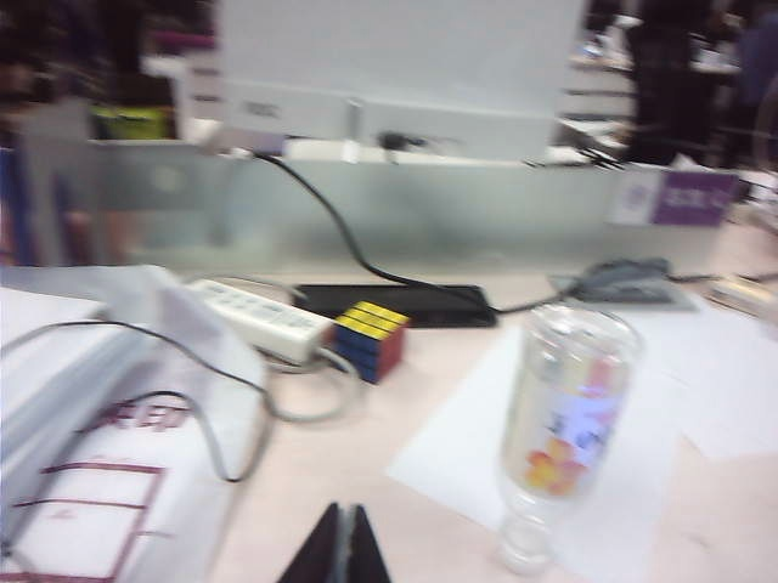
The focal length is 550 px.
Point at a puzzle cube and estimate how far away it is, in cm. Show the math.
Position in the image: (371, 339)
Opposite edges: (346, 310), (397, 361)
Size in pixels = sqrt((397 - 346)^2 + (361 - 310)^2) = 72 px
Actual size: about 7.8 cm
Depth = focal length * actual size / size in pixels = 550 * 7.8 / 72 = 59.6 cm
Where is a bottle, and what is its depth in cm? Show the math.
Position in the image: (562, 425)
Opposite edges: (503, 431), (606, 450)
Size in pixels = sqrt((606 - 503)^2 + (450 - 431)^2) = 105 px
Actual size: about 6.1 cm
Depth = focal length * actual size / size in pixels = 550 * 6.1 / 105 = 32.0 cm
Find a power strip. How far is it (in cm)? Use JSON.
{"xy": [261, 318], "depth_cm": 59.0}
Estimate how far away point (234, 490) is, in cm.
44.2
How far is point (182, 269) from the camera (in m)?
0.76
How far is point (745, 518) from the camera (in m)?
0.45
